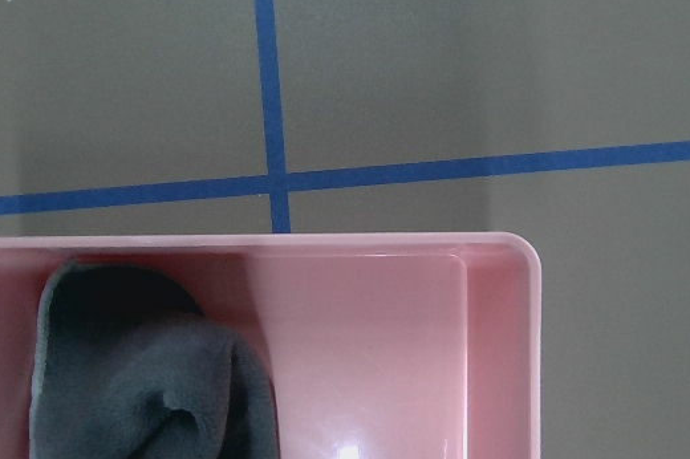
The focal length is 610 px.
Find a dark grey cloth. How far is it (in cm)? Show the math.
Location: (155, 415)
Opposite edges: (31, 407), (277, 434)
Size in pixels = √((277 - 31)² + (434 - 407)²) = 247 px
Physical size ≈ 12.4 cm
Depth = focal length × physical size / size in pixels = 610 × 12.4 / 247 = 30.6 cm
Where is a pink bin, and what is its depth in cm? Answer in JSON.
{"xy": [499, 415], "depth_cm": 27.6}
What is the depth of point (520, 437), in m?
0.243
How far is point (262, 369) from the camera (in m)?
0.325
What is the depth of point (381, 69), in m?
0.325
